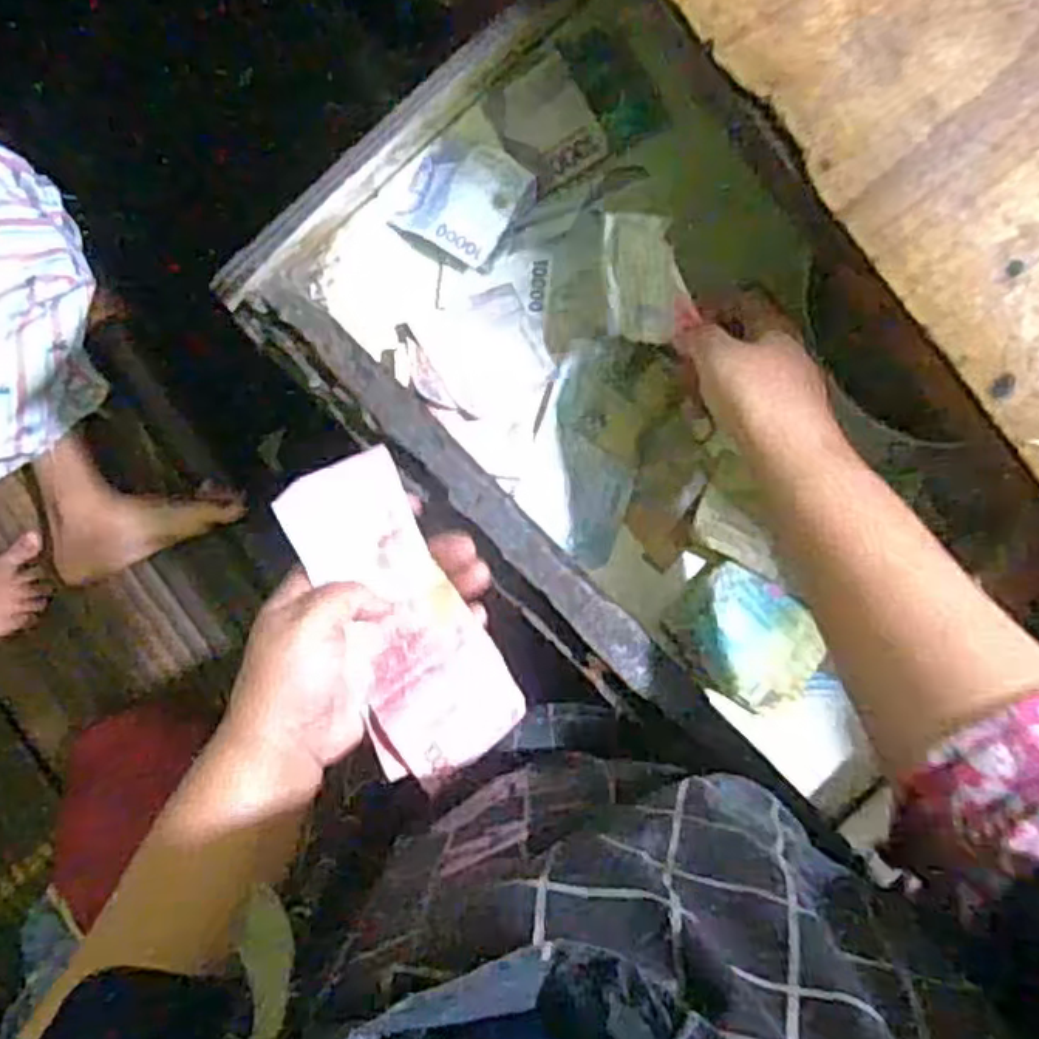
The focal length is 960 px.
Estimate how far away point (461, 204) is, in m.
0.552
